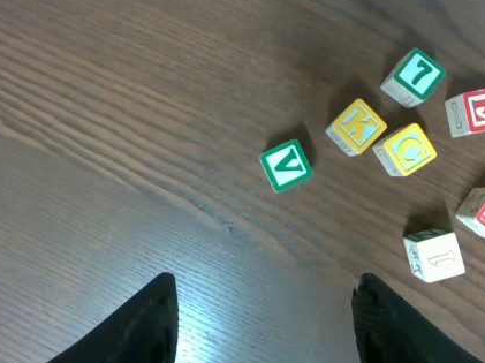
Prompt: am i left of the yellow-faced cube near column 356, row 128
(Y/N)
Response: Y

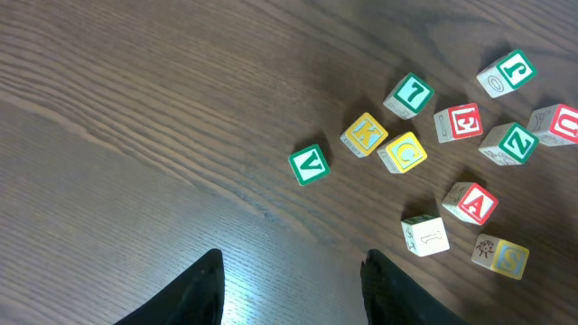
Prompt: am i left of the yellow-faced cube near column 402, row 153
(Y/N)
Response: Y

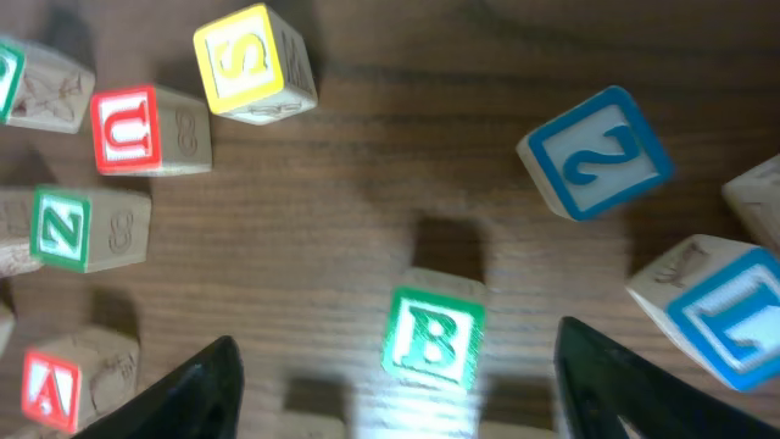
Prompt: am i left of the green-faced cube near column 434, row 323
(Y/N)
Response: Y

